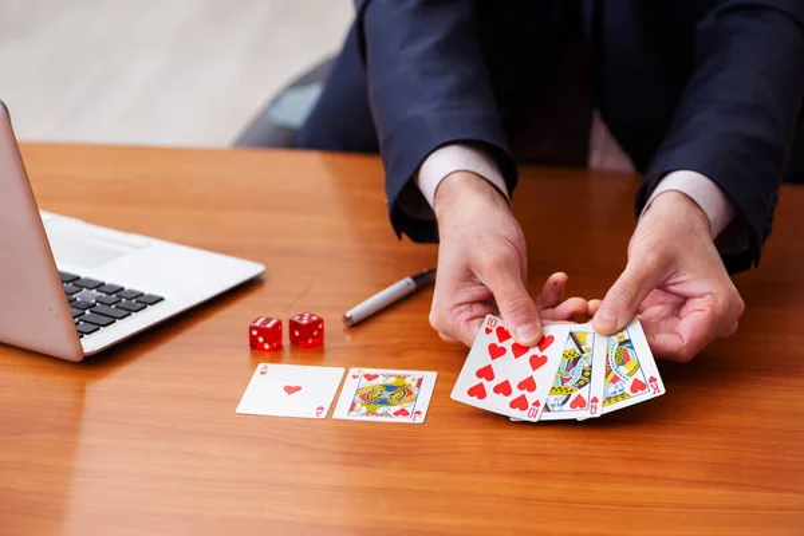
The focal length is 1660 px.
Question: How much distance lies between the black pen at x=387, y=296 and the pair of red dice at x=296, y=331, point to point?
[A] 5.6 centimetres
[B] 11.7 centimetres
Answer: B

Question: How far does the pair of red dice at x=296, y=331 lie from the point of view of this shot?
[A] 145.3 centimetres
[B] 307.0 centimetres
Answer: A

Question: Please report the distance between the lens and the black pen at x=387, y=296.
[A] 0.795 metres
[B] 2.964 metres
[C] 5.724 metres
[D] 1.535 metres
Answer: D

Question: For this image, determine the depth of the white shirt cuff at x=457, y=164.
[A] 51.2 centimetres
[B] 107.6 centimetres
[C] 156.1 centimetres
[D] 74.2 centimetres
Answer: C

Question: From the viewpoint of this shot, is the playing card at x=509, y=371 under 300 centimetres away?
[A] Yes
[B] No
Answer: A

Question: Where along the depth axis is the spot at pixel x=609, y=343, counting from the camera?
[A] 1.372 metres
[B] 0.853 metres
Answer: A

